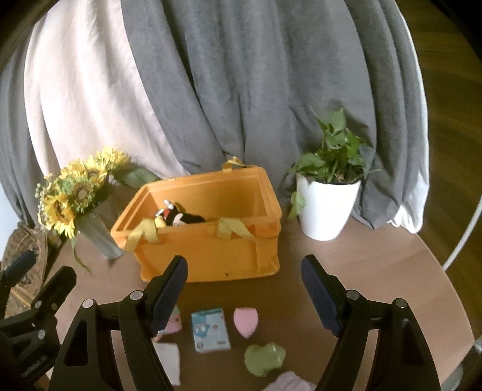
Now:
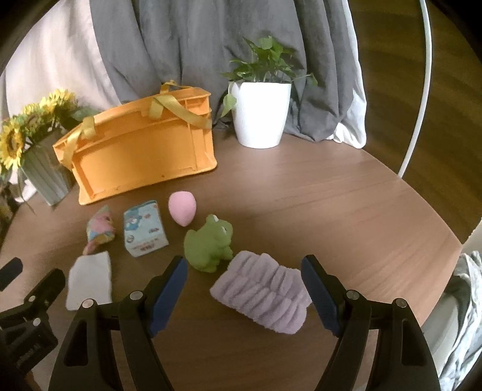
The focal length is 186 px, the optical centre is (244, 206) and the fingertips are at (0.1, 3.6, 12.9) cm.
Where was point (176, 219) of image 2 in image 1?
[239, 331]
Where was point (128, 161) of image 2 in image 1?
[193, 260]
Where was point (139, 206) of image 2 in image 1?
[207, 313]
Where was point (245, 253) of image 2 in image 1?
[291, 376]
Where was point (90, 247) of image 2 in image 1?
[160, 336]
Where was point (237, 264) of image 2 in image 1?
[283, 382]
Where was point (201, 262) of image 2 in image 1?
[257, 373]
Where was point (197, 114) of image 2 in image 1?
[265, 237]
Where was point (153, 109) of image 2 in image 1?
[221, 230]
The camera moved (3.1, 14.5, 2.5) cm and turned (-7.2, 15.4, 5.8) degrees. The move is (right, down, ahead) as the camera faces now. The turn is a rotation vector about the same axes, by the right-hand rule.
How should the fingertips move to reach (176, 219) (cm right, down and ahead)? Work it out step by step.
Match in image 1: (239, 331)
Lens distortion: too large to triangulate
Estimated depth ≈ 22.5 cm
Right of the camera ≈ -8.6 cm
Down from the camera ≈ 1.6 cm
Offset = (right, down, depth) - fingertips = (-8.6, 1.6, 22.5) - (0.1, 3.6, 12.9) = (-8.7, -2.0, 9.6) cm
If I closed now, would that point be between the fingertips? no
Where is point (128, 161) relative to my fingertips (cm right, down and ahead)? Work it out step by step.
Match in image 1: (193, 260)
Lens distortion: too large to triangulate
Estimated depth ≈ 25.9 cm
Right of the camera ≈ -19.3 cm
Down from the camera ≈ -7.6 cm
Offset = (right, down, depth) - fingertips = (-19.3, -7.6, 25.9) - (0.1, 3.6, 12.9) = (-19.4, -11.2, 13.0) cm
If I closed now, would that point be between the fingertips? no
